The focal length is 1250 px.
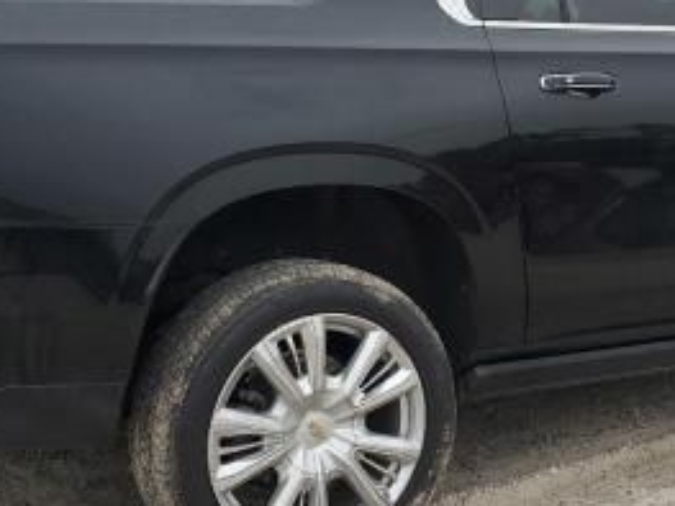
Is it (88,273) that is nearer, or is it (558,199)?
(88,273)

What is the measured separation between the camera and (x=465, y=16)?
3.13 metres

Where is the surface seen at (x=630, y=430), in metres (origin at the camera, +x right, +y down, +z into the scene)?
(0.95, 0.58, 4.02)

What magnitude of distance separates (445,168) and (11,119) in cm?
101

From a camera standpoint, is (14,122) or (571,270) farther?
(571,270)

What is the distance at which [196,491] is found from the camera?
2815mm

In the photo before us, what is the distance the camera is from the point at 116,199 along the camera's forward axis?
8.81 ft

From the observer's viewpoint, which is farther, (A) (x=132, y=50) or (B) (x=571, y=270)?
(B) (x=571, y=270)

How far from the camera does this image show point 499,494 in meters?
3.58

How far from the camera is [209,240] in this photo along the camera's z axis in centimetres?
302

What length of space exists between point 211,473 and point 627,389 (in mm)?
2051

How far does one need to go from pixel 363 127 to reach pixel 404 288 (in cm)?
54

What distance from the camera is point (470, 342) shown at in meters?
3.24

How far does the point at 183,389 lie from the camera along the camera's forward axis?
2.78m

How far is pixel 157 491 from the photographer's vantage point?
2819mm

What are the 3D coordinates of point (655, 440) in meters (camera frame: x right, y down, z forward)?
(1.01, 0.59, 3.92)

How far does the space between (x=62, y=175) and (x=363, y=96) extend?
716 mm

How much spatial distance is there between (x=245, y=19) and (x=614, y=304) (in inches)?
49.5

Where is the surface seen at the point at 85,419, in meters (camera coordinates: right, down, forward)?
(-0.54, 0.36, 2.77)

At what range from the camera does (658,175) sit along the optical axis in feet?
10.8

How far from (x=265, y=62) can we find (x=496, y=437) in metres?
1.71
